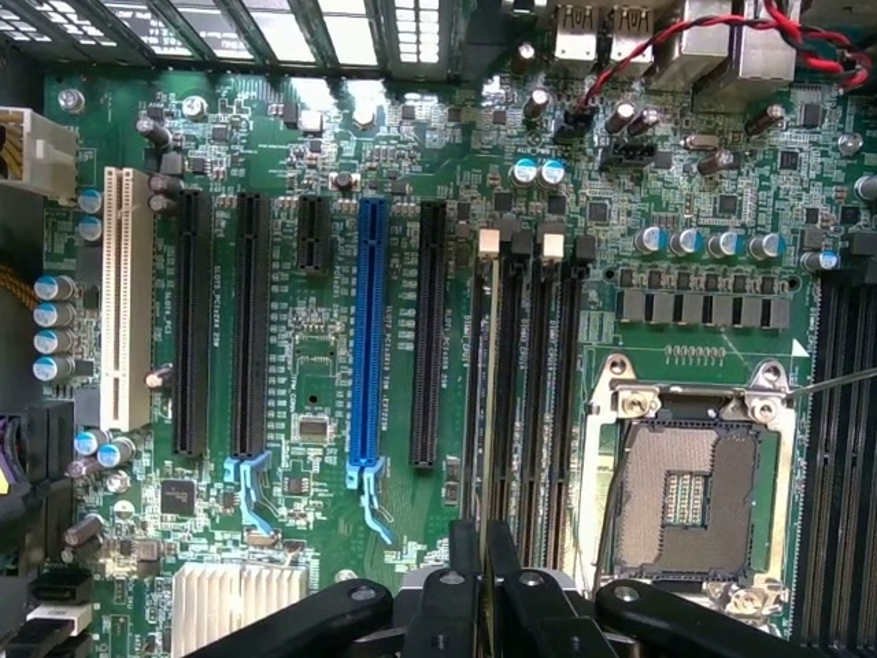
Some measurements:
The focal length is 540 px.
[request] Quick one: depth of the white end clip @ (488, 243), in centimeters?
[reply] about 17.1 cm
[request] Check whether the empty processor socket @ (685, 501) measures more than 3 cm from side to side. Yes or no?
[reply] yes
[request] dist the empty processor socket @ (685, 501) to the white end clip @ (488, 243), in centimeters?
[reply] about 11.8 cm
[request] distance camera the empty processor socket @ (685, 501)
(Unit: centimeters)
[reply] about 19.4 cm
